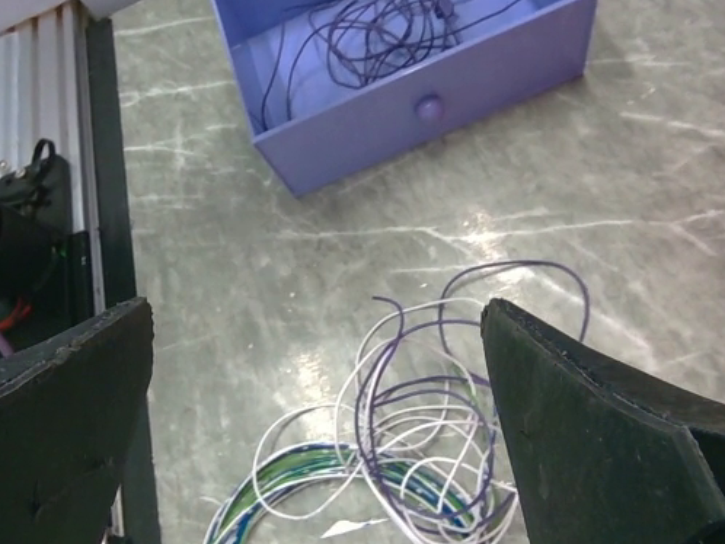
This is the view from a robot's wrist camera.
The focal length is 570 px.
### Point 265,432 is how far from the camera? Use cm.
36 centimeters

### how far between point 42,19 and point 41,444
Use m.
0.62 meters

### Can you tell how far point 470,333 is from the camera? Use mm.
355 millimeters

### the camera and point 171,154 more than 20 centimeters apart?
Yes

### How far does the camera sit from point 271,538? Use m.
0.34 meters

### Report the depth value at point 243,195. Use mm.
431 millimeters

